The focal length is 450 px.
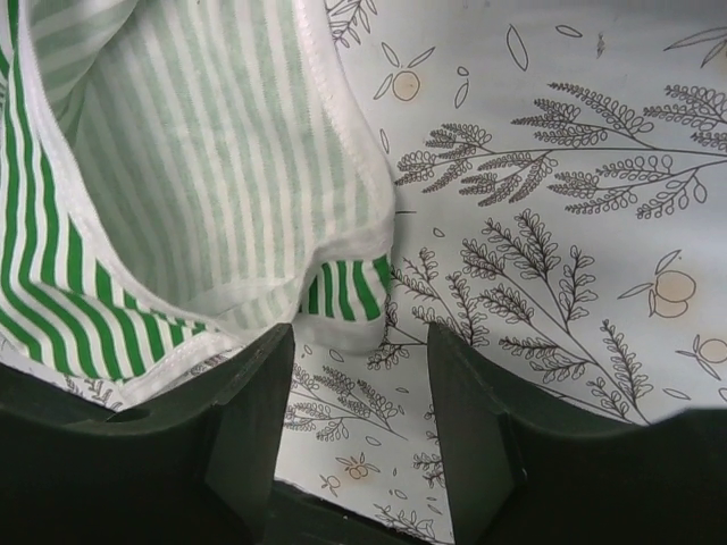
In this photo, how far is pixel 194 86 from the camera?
17.2cm

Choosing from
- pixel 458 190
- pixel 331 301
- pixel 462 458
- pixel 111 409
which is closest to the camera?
pixel 462 458

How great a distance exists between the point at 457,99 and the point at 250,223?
0.296 ft

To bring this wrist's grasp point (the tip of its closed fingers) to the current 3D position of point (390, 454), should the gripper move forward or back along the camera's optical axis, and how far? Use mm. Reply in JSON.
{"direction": "forward", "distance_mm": 25}

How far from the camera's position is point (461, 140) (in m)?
0.139

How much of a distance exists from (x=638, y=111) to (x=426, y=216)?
0.066 m

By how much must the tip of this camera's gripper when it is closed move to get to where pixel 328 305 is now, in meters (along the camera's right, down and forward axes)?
(-0.012, -0.008, 0.019)

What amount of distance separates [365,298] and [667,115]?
0.339 ft

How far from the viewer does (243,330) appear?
0.181 m

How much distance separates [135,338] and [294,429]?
0.083 metres

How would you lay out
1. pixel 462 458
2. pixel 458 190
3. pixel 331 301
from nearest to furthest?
pixel 462 458
pixel 458 190
pixel 331 301

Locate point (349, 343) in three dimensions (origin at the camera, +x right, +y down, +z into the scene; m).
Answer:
(-0.006, 0.025, 0.169)

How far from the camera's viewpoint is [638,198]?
12.2 cm

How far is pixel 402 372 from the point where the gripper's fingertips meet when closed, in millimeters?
27

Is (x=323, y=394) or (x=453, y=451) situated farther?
(x=323, y=394)

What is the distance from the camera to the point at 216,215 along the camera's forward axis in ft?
0.594

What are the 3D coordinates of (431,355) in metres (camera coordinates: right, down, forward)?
(0.022, 0.025, 0.145)

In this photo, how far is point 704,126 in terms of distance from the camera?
11.2 centimetres

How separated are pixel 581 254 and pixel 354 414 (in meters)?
0.103

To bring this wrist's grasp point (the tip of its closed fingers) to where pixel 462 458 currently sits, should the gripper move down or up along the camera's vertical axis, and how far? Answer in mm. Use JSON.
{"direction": "down", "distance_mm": 21}

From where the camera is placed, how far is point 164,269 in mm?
183

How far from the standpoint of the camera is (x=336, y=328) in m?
0.168

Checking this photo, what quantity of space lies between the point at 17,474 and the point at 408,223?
0.129 metres

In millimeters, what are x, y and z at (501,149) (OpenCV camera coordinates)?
(42, -39, 135)

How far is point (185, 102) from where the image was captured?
6.87 inches

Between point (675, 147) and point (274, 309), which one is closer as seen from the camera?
point (675, 147)
